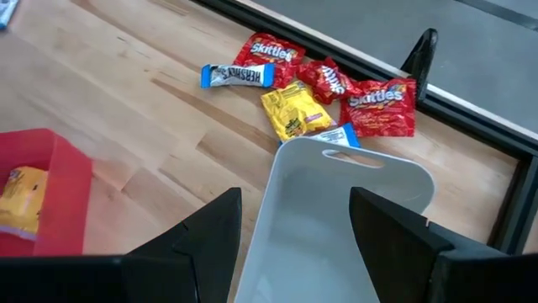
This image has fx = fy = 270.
Are the gripper fingertips closer than 20 inches to the red packet at pixel (266,50)?
Yep
How far off is the yellow packet at pixel (299,117) from the hand's fingertips, in inches? No need to be exact. Number only.
9
3 inches forward along the gripper axis — would that still leave it short of the red bin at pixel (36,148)?
Yep
